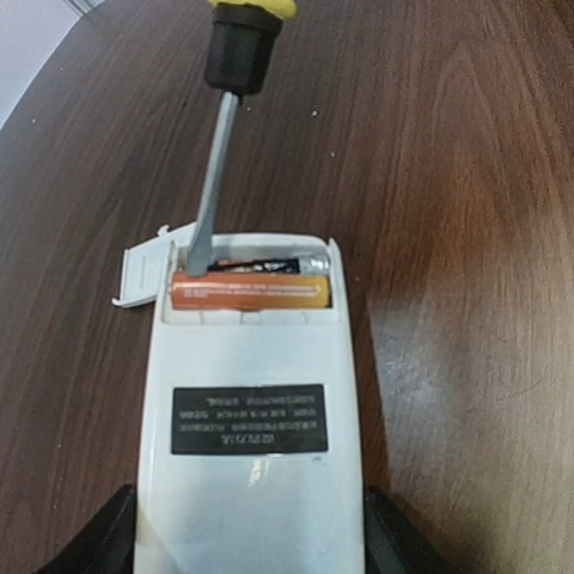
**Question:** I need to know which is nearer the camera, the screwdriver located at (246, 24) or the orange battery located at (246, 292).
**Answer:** screwdriver

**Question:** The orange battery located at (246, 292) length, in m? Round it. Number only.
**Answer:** 0.04

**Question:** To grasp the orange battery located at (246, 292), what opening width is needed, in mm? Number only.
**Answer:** 11

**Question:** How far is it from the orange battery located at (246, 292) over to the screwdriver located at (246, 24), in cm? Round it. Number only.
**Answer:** 7

